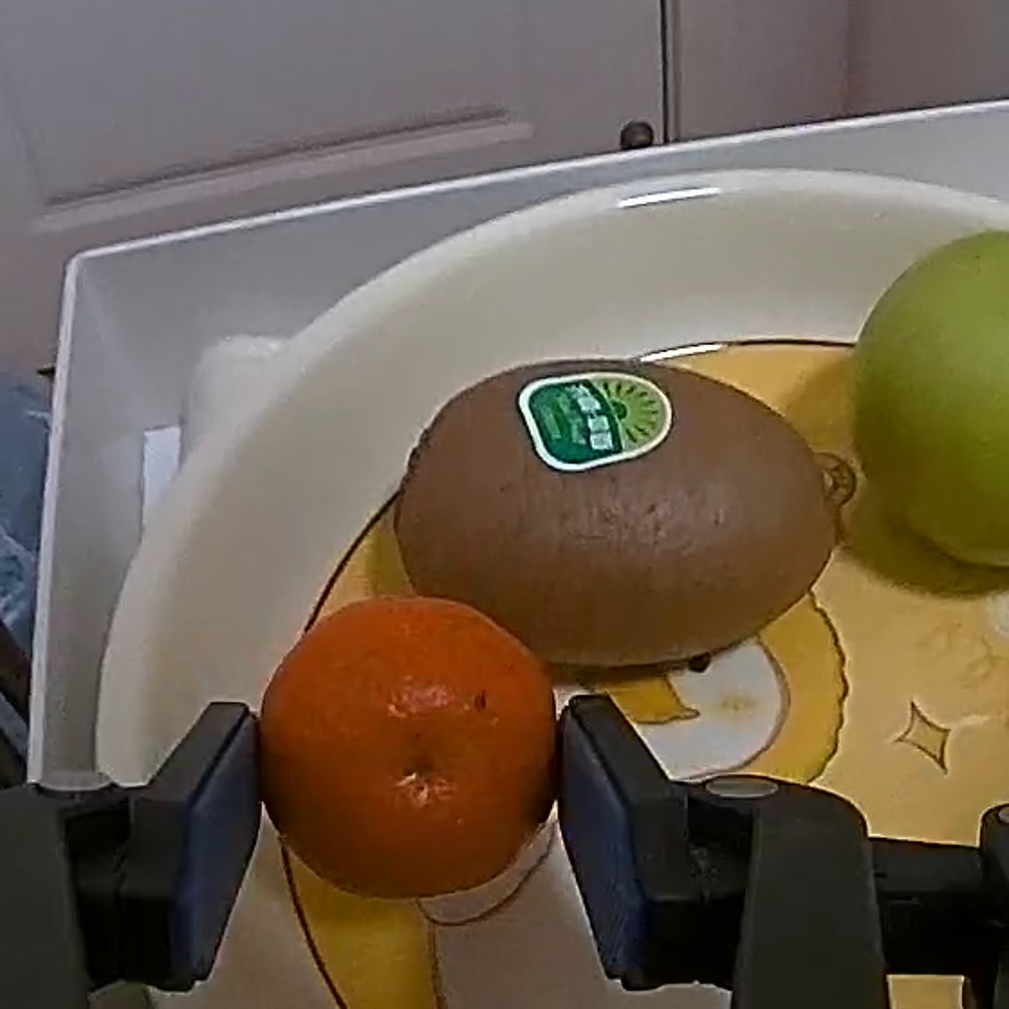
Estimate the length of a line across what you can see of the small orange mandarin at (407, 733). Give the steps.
Actual size ≈ 3.5 cm
Endpoints: (407, 596), (407, 903)
Apparent size = 903 - 596 = 307 px
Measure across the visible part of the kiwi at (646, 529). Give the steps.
Actual size ≈ 5.9 cm
Endpoints: (439, 409), (787, 611)
Apparent size = √((787 - 439)² + (611 - 409)²) = 402 px
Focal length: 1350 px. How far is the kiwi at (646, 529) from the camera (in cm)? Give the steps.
Depth = focal length × actual size / apparent size = 1350 × 5.9 / 402 = 19.8 cm
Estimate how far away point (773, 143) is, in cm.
24.0
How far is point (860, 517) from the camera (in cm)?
21.7
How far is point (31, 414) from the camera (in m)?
0.79
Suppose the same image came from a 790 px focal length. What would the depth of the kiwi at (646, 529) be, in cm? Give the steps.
Depth = focal length × actual size / apparent size = 790 × 5.9 / 402 = 11.6 cm
